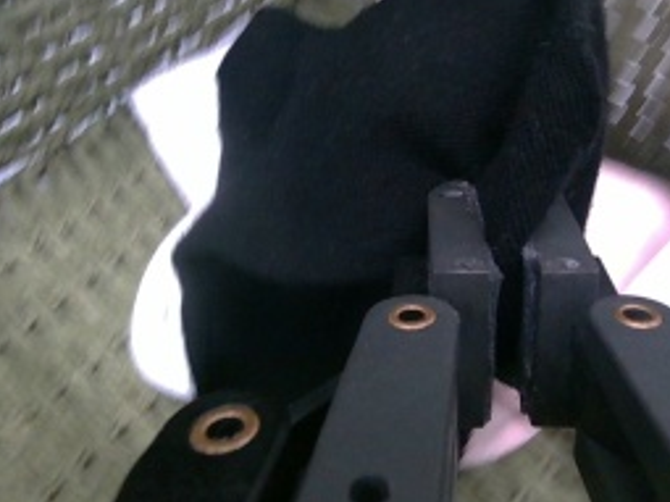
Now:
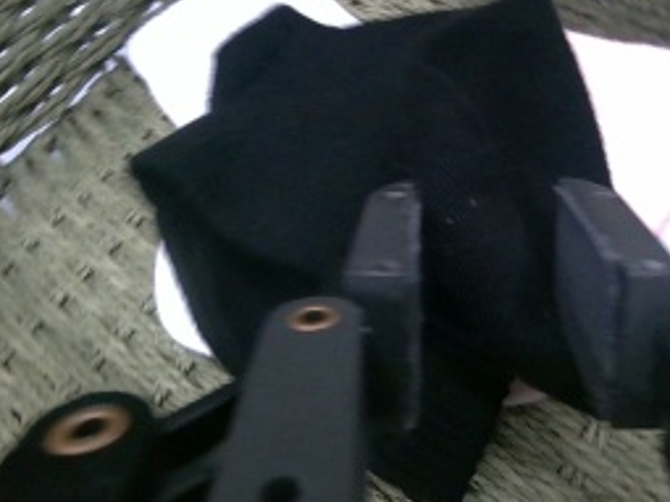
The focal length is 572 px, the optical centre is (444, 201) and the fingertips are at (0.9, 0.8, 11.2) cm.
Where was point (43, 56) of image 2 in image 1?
[53, 94]
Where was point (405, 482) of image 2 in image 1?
out of view
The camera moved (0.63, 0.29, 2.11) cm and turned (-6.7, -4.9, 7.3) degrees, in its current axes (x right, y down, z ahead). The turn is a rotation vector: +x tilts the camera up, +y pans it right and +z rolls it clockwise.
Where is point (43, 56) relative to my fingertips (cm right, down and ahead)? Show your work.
Match in image 1: (53, 94)
Lens distortion: small
Without the rotation = (53, 94) rotated by (6.7, 4.9, -7.3) degrees = (99, 78)
Parallax in x = 99 - 43 = 56 px
Pixels from centre = 99 - 444 = -345 px
Depth = (focal length · move right - pixels from centre · move ahead) / parallax = (572 · 0.63 - (-345) · 2.11) / 56 = (360.36 - (-727.95)) / 56 = 1088.31 / 56 = 19.4 cm
Right of the camera = (x - centre x) · depth / focal length = (43 - 444) · 19.4 / 572 = -13.6 cm
Down from the camera = (y - centre y) · depth / focal length = (56 - 201) · 19.4 / 572 = -4.9 cm
From the fingertips = (right, down, depth) - fingertips = (-13.6, -4.9, 19.4) - (0.9, 0.8, 11.2) = (-14.5, -5.7, 8.2) cm
Between the fingers? no
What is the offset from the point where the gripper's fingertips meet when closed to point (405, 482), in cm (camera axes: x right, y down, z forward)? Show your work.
Match in image 1: out of view, so can't triangulate
Depth ≈ 11.9 cm
Right of the camera = (x - centre x) · depth / focal length = (405 - 444) · 11.9 / 572 = -0.8 cm
Down from the camera = (y - centre y) · depth / focal length = (482 - 201) · 11.9 / 572 = 5.8 cm
From the fingertips = (right, down, depth) - fingertips = (-0.8, 5.8, 11.9) - (0.9, 0.8, 11.2) = (-1.7, 5.0, 0.7) cm
Between the fingers? no
